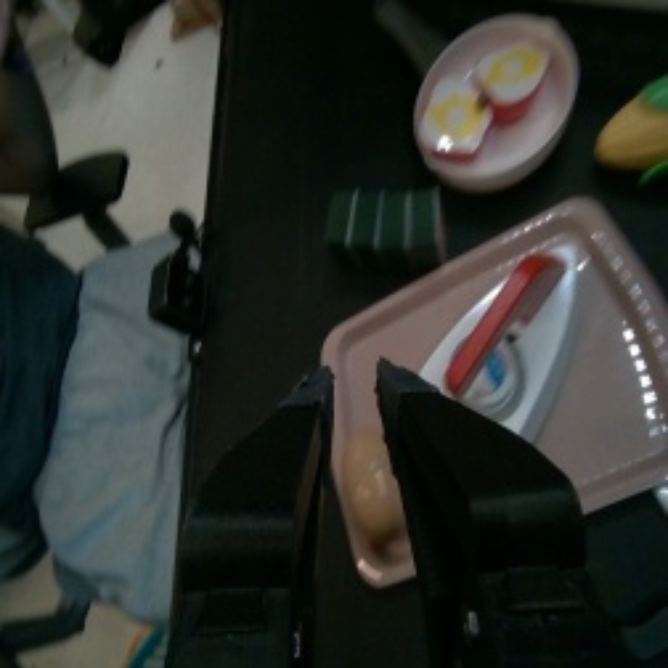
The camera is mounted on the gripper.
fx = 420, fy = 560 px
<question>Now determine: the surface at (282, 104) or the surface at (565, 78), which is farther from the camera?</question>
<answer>The surface at (282, 104), by depth.</answer>
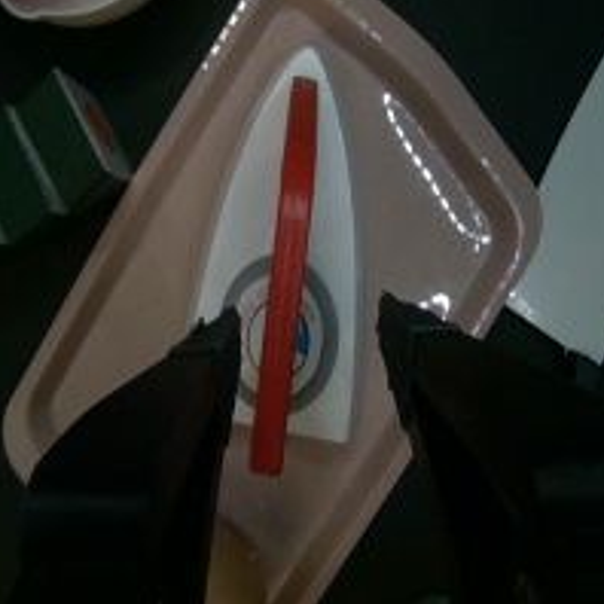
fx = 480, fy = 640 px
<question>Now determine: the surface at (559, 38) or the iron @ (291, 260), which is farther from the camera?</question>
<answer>The surface at (559, 38), by depth.</answer>
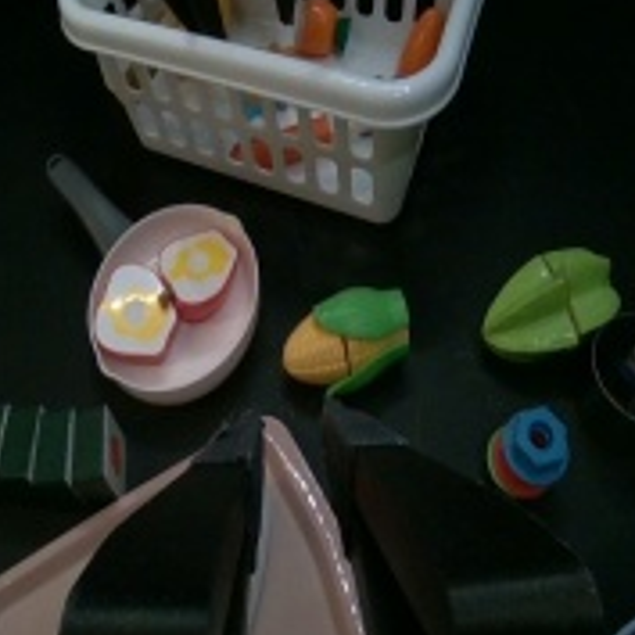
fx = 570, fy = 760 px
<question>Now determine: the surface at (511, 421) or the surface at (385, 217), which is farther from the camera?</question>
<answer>The surface at (385, 217), by depth.</answer>
